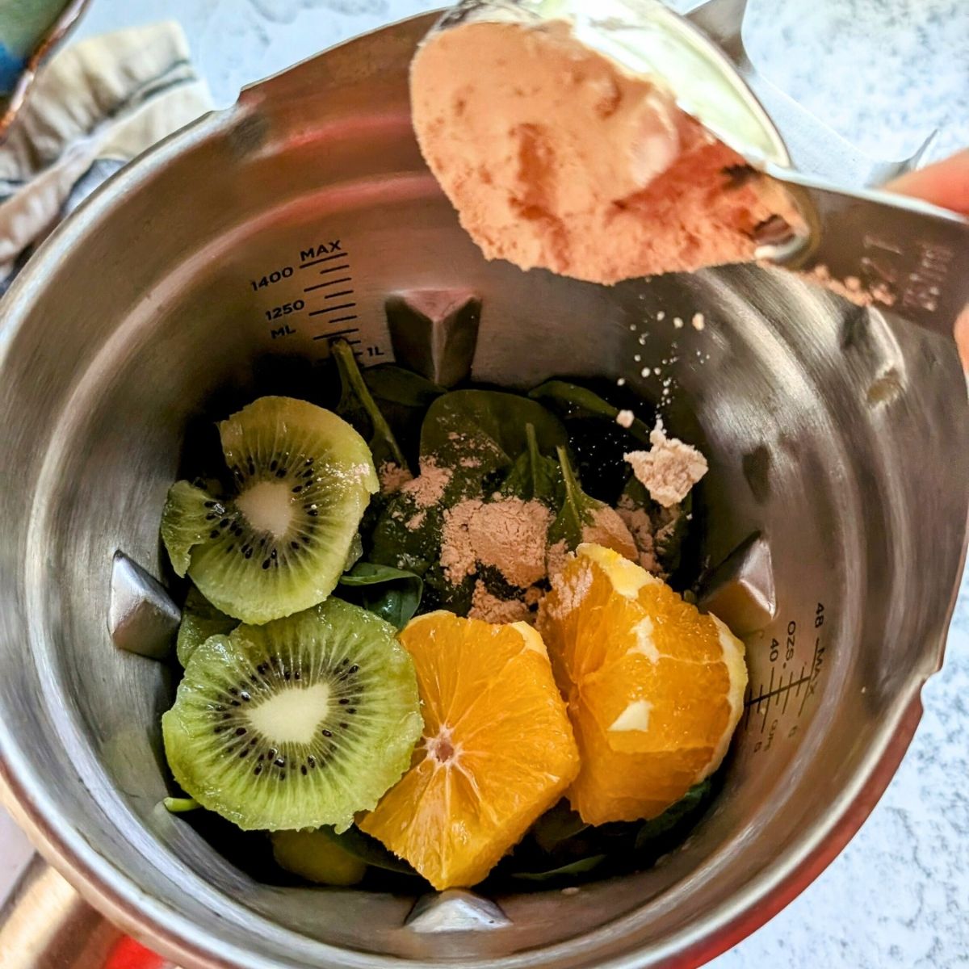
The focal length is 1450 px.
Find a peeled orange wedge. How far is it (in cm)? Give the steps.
Position in the image: (639, 684)
Opposite edges: (606, 548), (667, 806)
Size in the image = √((667 - 606)² + (806 - 548)²) = 265 px
Real size ≈ 4.7 cm
Distance = focal length · real size / size in the image = 1450 · 4.7 / 265 = 25.7 cm
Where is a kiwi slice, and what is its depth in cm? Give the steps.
Position in the image: (295, 719)
Opposite edges: (171, 769), (413, 673)
Size in the image = √((413 - 171)² + (769 - 673)²) = 260 px
Real size ≈ 4.7 cm
Distance = focal length · real size / size in the image = 1450 · 4.7 / 260 = 26.2 cm
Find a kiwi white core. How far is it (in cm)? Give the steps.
Position in the image: (291, 713)
Opposite edges: (256, 727), (329, 699)
Size in the image = √((329 - 256)² + (727 - 699)²) = 78 px
Real size ≈ 1.4 cm
Distance = focal length · real size / size in the image = 1450 · 1.4 / 78 = 26.0 cm
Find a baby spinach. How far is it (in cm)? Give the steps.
Position in the image: (484, 429)
Opposite edges: (421, 435), (560, 425)
Size in the image = √((560 - 421)² + (435 - 425)²) = 139 px
Real size ≈ 2.9 cm
Distance = focal length · real size / size in the image = 1450 · 2.9 / 139 = 30.3 cm
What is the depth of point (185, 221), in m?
0.251
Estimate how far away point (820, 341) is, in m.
0.255
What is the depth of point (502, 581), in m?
0.287
